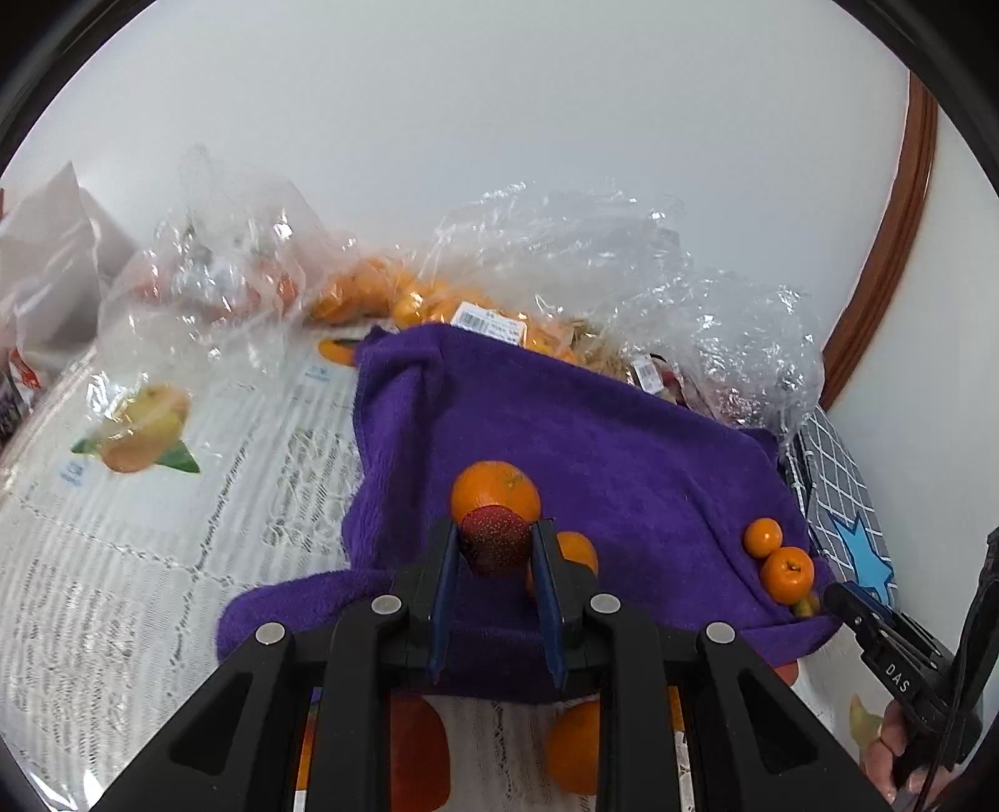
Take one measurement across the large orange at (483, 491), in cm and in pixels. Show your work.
True span: about 3.9 cm
Opposite edges: (451, 493), (537, 490)
Span in the image = sqrt((537 - 451)^2 + (493 - 490)^2) = 86 px
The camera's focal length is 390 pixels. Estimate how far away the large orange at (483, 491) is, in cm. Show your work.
Depth = focal length * true span / span in the image = 390 * 3.9 / 86 = 17.7 cm
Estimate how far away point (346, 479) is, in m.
0.180
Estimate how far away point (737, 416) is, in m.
0.353
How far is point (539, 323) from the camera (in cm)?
32.1
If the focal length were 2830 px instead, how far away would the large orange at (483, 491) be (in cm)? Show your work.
Depth = focal length * true span / span in the image = 2830 * 3.9 / 86 = 128.3 cm
